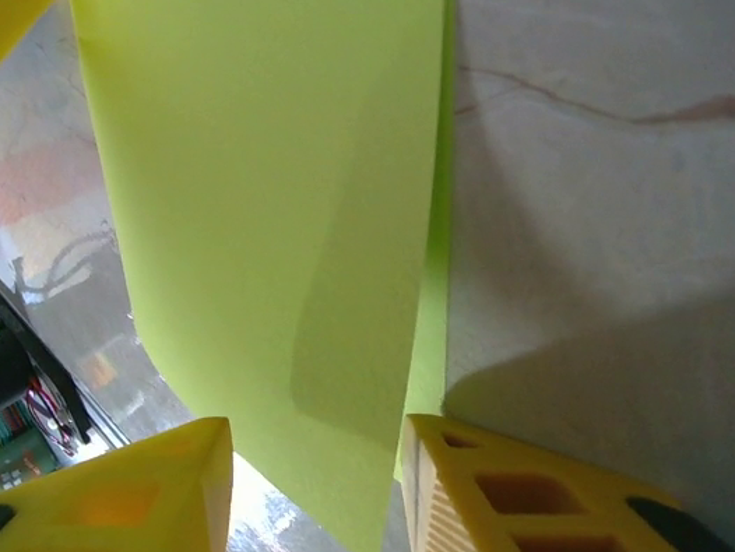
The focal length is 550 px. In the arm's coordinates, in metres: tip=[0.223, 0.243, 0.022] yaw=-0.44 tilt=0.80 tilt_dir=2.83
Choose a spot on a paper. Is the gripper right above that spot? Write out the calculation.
Paper: pixel (262, 41)
Where the gripper would land: (357, 410)
Gap right in the picture ≈ -0.020 m
Gap up in the picture ≈ 0.061 m
Picture right, in the arm's axes = (cos(yaw), sin(yaw)) = (cos(-0.44), sin(-0.44)) = (0.905, -0.426)
Picture up, in the arm's axes = (-sin(yaw), cos(yaw)) = (0.426, 0.905)
Move = gap right · picture right + gap up · picture up = -0.020 · (0.905, -0.426) + 0.061 · (0.426, 0.905) = (0.008, 0.064) m
Target = tip + move = (0.223, 0.243) + (0.008, 0.064) = (0.231, 0.307) m
Distance to move = √(0.008² + 0.064²) = 0.064 m
Lined up (within 0.02 m)? 0.064 ≥ 0.02, so no
